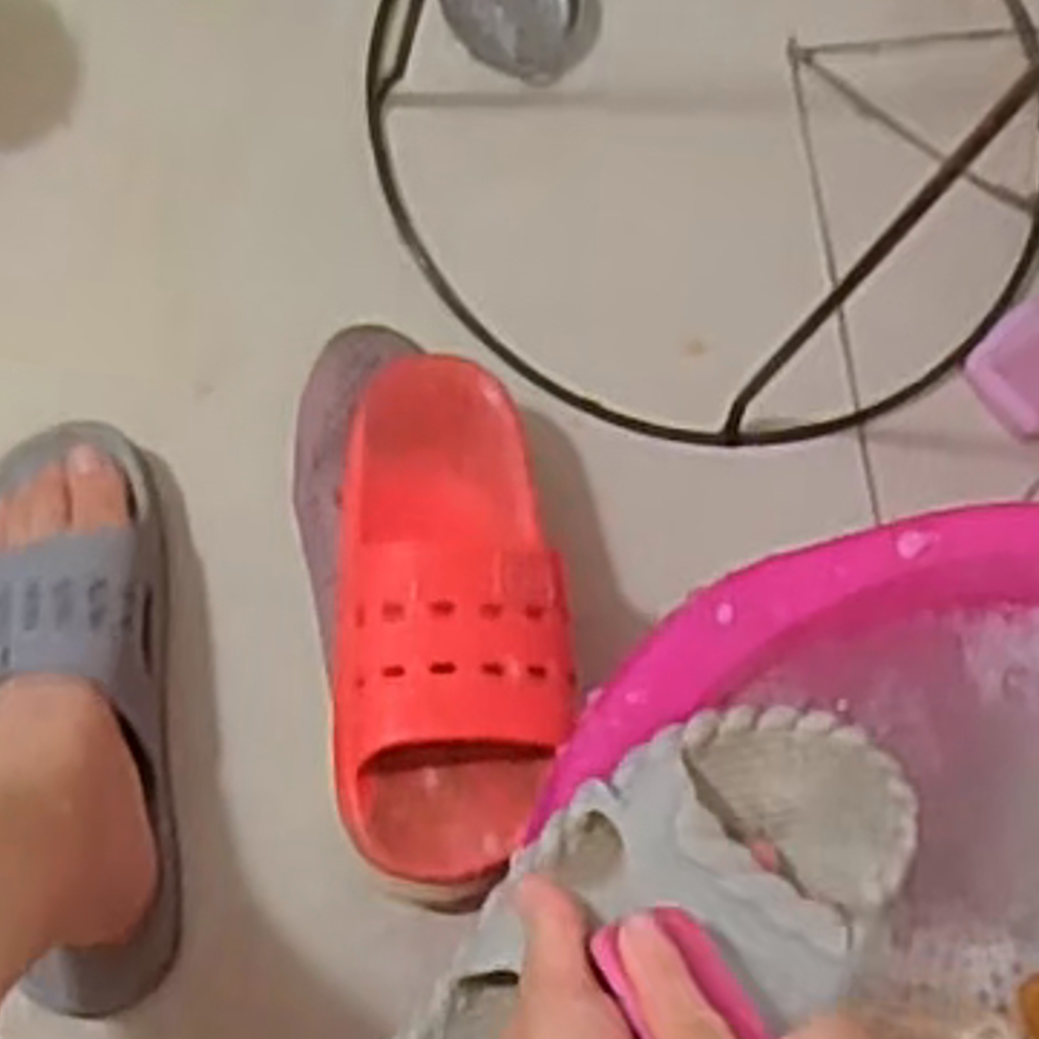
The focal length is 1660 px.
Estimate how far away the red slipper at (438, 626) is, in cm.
69.2
